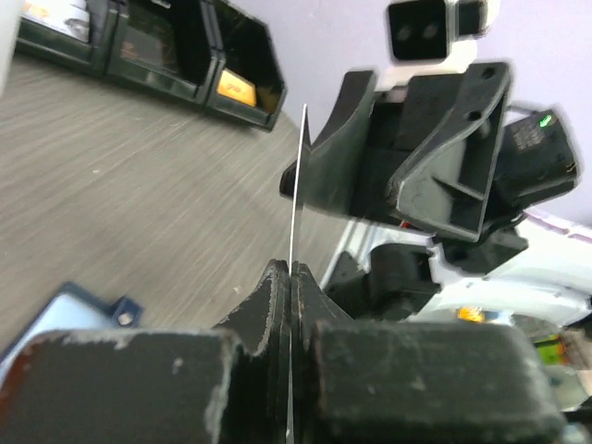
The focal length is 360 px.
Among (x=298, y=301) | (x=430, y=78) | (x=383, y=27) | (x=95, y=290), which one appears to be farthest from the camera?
(x=383, y=27)

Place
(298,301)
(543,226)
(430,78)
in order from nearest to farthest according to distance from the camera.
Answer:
(298,301) < (430,78) < (543,226)

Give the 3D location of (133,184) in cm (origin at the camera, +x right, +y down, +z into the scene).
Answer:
(-17.3, -4.2, 38.3)

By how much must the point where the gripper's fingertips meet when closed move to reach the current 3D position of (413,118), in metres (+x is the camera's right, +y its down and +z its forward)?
(0.077, -0.085, 0.079)

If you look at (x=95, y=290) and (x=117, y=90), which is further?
(x=117, y=90)

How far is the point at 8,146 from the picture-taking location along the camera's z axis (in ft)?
1.031

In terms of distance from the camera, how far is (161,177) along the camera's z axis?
412 mm

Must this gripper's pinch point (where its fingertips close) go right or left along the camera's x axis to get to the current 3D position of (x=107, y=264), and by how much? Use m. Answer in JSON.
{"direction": "left", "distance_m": 0.170}

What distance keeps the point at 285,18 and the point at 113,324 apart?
539 mm

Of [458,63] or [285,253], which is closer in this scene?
[458,63]

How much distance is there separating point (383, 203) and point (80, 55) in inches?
13.61

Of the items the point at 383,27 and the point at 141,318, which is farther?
the point at 383,27

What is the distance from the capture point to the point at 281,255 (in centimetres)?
49.4

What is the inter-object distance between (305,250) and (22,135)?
0.355 meters

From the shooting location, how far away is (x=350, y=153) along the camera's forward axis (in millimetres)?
228

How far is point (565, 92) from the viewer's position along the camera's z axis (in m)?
0.549

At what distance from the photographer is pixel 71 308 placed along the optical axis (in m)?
0.290

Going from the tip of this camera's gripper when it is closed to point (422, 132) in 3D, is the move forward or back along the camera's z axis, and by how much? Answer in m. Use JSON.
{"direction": "forward", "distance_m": 0.074}

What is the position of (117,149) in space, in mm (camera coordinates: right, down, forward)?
(-192, -80, 388)

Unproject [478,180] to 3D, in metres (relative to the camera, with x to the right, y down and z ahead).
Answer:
(0.098, -0.023, 0.195)

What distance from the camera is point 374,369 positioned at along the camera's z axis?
32mm

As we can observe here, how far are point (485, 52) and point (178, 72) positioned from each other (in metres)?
0.453

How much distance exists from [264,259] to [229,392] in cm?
43.7

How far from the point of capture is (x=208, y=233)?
1.392 feet

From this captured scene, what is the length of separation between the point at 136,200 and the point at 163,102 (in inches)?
6.15

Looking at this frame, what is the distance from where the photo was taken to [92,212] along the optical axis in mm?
341

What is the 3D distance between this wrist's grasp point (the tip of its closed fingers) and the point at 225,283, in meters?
0.277
